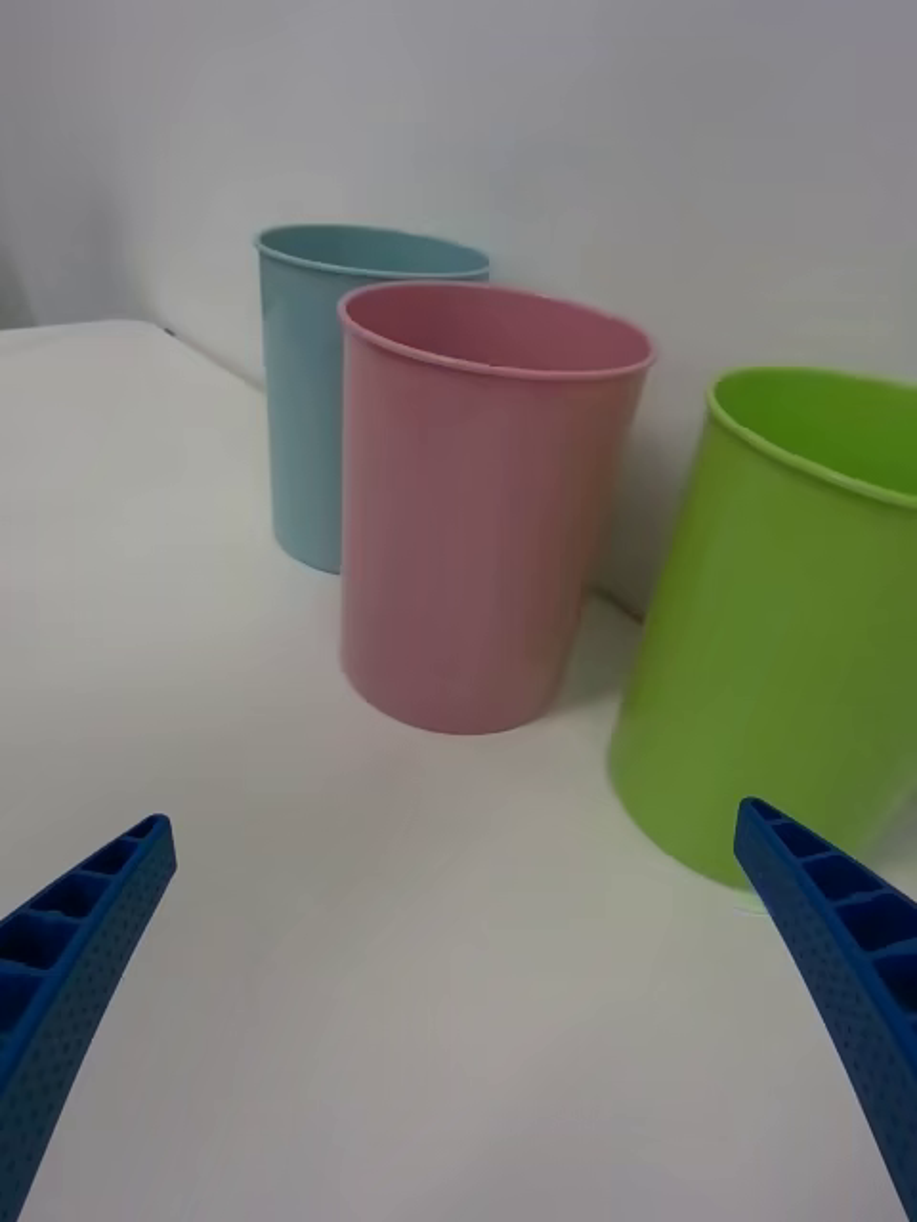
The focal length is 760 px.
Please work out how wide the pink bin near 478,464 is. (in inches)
Approx. 5.4in

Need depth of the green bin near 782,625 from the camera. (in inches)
Approx. 12.0in

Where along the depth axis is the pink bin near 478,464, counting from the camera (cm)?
Approx. 34.9cm

